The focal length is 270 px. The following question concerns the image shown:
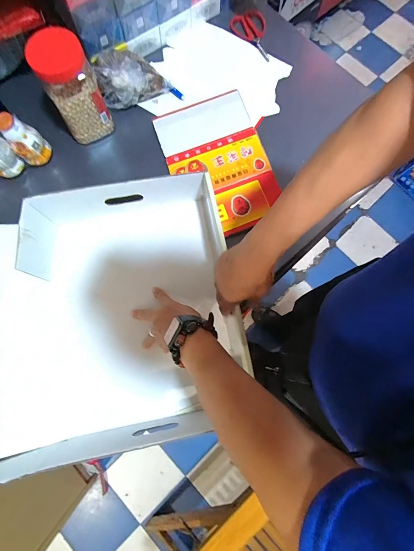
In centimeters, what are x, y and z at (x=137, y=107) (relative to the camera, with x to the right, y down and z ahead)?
(-16.0, -38.4, 62.6)

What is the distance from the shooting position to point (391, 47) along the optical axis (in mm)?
1683

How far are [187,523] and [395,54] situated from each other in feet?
8.420

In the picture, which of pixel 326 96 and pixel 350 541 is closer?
pixel 350 541

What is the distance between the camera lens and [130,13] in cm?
57.7

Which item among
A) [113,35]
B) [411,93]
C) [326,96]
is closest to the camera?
[411,93]

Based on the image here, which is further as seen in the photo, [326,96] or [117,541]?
[117,541]

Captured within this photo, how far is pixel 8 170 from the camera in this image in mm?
556

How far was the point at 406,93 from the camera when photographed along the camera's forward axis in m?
0.250

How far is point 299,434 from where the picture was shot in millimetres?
233

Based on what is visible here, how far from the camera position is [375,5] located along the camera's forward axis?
1719 mm

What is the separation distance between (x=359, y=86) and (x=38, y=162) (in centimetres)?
75.9

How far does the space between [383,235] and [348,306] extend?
1392 mm

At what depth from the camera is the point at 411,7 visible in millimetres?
1709

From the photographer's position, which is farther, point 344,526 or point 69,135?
point 69,135

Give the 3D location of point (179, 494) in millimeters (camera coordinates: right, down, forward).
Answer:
(-113, 893, 1114)

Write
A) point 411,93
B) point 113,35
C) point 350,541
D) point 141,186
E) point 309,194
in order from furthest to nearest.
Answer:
1. point 113,35
2. point 141,186
3. point 309,194
4. point 411,93
5. point 350,541

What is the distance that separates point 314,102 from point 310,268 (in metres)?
0.824

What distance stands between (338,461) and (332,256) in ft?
4.106

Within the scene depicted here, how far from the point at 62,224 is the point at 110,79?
12.79 inches

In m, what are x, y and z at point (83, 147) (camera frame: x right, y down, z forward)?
(-0.273, -0.285, 0.606)

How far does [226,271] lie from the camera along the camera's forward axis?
1.312 ft

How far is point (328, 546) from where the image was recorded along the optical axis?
0.523 feet
